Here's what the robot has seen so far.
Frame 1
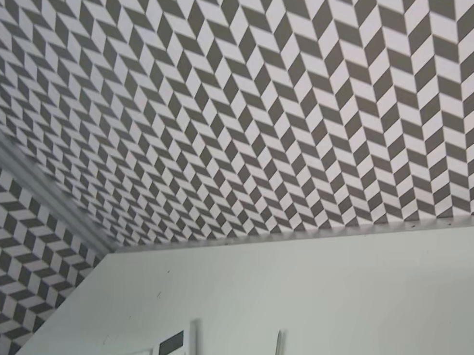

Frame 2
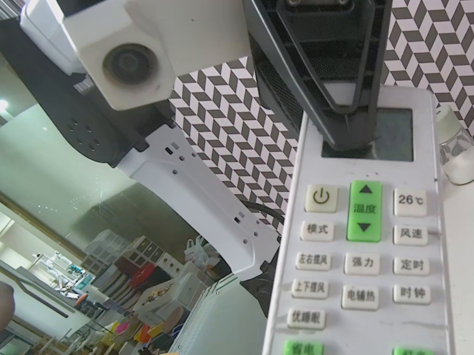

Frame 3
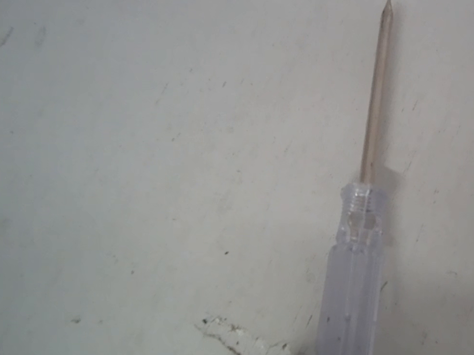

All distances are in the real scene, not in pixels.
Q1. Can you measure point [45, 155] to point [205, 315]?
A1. Just about 9.0 centimetres.

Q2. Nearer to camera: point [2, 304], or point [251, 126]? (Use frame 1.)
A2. Should be point [251, 126].

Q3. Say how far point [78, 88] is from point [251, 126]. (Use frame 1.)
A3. Around 25.6 centimetres.

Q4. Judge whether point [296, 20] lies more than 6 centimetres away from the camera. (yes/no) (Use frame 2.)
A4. Yes

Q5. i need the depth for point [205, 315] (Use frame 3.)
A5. Point [205, 315] sits about 11.0 centimetres away.

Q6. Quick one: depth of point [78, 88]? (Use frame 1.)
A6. Estimated at 56.2 centimetres.

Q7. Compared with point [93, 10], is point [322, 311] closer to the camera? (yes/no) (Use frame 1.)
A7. Yes

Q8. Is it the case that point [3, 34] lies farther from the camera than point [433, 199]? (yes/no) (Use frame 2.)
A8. Yes

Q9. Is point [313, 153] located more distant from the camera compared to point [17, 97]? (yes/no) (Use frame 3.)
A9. No

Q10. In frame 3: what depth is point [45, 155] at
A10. It's 15.7 centimetres away.

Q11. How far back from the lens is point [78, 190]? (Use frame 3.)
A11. The depth is 14.6 centimetres.

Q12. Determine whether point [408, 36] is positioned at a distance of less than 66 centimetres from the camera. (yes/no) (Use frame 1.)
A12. Yes

